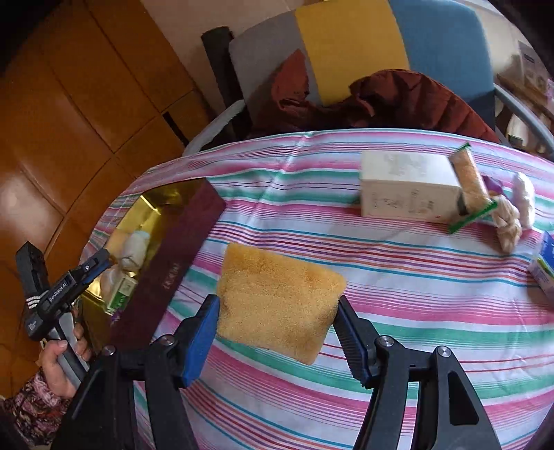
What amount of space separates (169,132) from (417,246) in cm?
134.3

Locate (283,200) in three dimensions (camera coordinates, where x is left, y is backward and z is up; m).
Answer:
(-0.010, -0.271, 0.053)

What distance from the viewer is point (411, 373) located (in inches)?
2.32

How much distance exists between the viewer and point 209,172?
0.408 metres

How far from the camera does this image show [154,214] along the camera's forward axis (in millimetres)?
427

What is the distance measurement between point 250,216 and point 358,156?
0.173 metres

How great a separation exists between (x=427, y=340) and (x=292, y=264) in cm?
12.4

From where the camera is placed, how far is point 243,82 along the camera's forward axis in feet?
2.603

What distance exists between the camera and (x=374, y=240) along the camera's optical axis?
7.40 inches

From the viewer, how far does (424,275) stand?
150mm

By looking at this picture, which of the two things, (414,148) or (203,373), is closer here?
(203,373)

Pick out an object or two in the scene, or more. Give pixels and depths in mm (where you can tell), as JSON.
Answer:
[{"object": "red jacket", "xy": [398, 100], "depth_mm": 343}, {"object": "blue tissue pack", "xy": [544, 270]}, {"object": "dark red lid", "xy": [170, 270], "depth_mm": 233}, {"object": "striped tablecloth", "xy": [381, 277], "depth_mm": 165}, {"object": "white carton", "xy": [405, 187], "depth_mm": 156}, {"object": "box", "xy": [145, 211], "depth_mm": 432}]

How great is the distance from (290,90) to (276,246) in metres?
0.659

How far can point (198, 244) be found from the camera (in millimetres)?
271

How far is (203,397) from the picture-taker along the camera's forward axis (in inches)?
5.96

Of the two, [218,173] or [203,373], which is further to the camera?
[218,173]

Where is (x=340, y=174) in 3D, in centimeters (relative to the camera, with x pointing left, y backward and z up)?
(-8.4, -25.7, 8.7)

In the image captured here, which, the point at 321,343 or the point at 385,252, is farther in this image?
the point at 385,252
